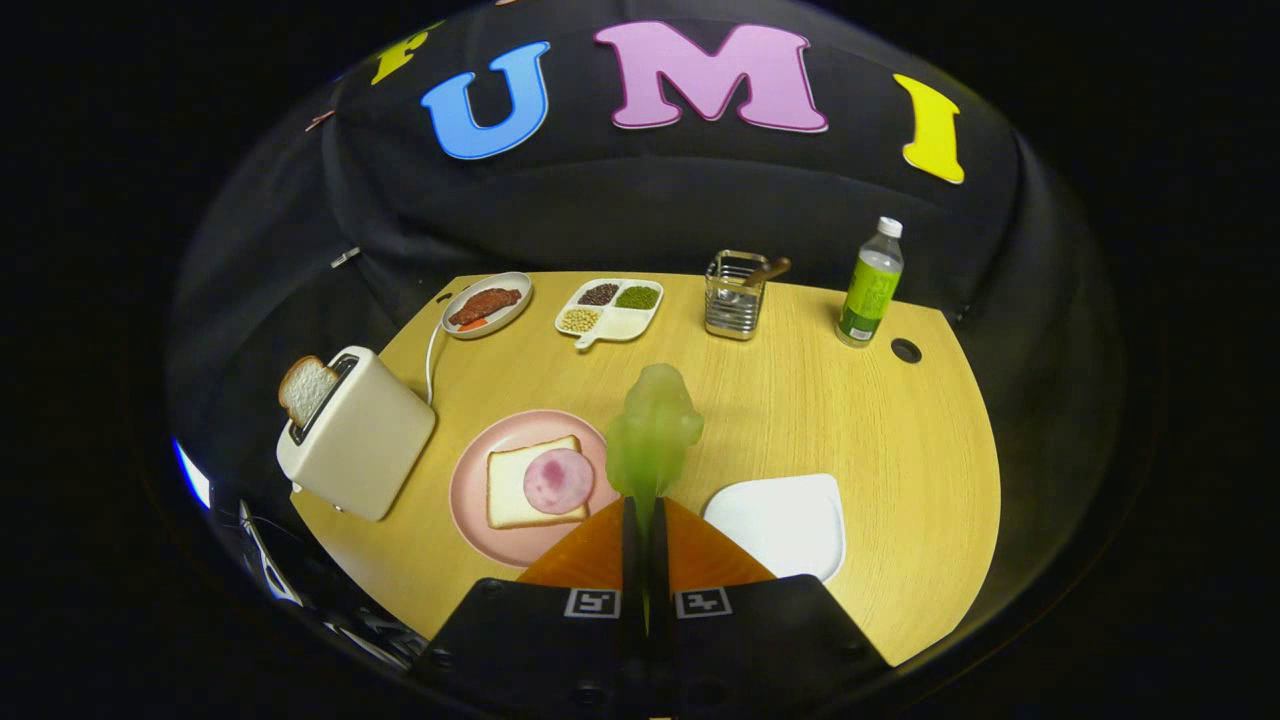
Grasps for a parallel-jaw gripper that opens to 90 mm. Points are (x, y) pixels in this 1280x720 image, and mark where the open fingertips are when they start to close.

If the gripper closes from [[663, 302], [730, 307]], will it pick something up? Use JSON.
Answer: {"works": false, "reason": "finger_hits_object"}

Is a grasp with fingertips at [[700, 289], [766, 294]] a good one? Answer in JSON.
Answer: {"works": true}

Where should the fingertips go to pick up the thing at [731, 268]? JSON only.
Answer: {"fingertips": [[700, 288], [766, 294]]}

